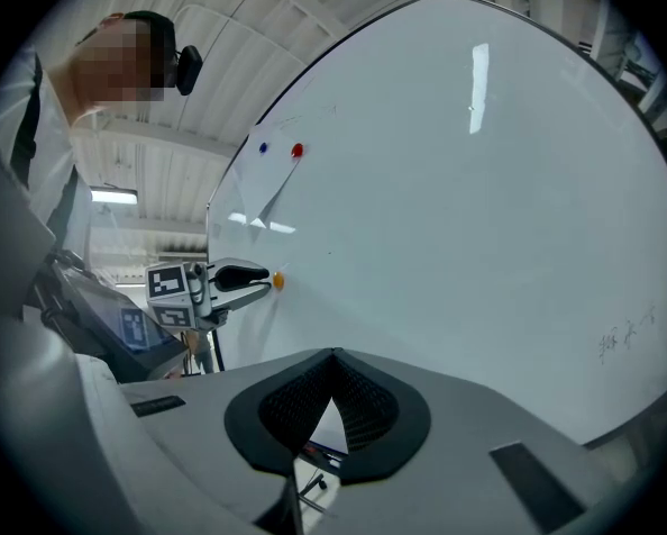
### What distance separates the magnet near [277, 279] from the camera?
Its depth is about 0.321 m.

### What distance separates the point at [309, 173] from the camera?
Its depth is about 0.278 m.

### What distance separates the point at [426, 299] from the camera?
Its depth is about 0.168 m.

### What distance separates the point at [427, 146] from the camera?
Its depth is about 0.161 m.

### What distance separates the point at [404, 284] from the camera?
Its depth is about 0.182 m.

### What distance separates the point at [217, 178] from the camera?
Its depth is about 1.809 m.

